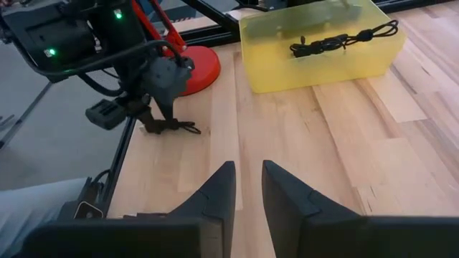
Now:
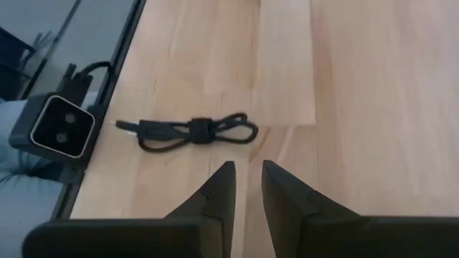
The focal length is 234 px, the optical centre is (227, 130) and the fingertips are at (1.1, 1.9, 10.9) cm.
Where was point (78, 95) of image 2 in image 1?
[92, 198]
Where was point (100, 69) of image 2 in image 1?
[104, 176]
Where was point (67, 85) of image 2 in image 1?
[87, 192]
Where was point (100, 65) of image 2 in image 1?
[104, 173]
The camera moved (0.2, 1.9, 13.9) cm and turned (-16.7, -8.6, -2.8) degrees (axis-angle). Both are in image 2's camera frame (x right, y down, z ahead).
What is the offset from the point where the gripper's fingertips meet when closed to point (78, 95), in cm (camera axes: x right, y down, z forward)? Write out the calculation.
Match in image 1: (92, 198)
Lens distortion: small
With the camera's turn undone = (92, 198) rotated by (16.7, 8.6, 2.8) degrees = (138, 121)
Disparity in x = 138 − 78 = 60 px
Pixels from centre = 138 − 227 = -89 px
Depth = (focal length × move right − pixels from centre × move ahead) ÷ disparity = (234 × 0.2 − (-89) × 13.9) ÷ 60 = (46.8 − (-1237.1)) ÷ 60 = 1283.9 ÷ 60 = 21.4 cm
Right of the camera = (x − centre x) × depth ÷ focal length = (78 − 227) × 21.4 ÷ 234 = -13.6 cm
Down from the camera = (y − centre y) × depth ÷ focal length = (95 − 130) × 21.4 ÷ 234 = -3.2 cm
Offset = (right, down, depth) − fingertips = (-13.6, -3.2, 21.4) − (1.1, 1.9, 10.9) = (-14.7, -5.1, 10.5) cm
Between the fingers? no
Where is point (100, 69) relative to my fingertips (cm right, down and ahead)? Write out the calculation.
Match in image 1: (104, 176)
Lens distortion: small
With the camera's turn undone = (104, 176) rotated by (16.7, 8.6, 2.8) degrees = (147, 102)
Disparity in x = 147 − 100 = 47 px
Pixels from centre = 147 − 227 = -80 px
Depth = (focal length × move right − pixels from centre × move ahead) ÷ disparity = (234 × 0.2 − (-80) × 13.9) ÷ 47 = (46.8 − (-1112)) ÷ 47 = 1158.8 ÷ 47 = 24.7 cm
Right of the camera ≈ -13.6 cm
Down from the camera ≈ -6.5 cm
Offset = (right, down, depth) − fingertips = (-13.6, -6.5, 24.7) − (1.1, 1.9, 10.9) = (-14.7, -8.4, 13.8) cm
Between the fingers? no
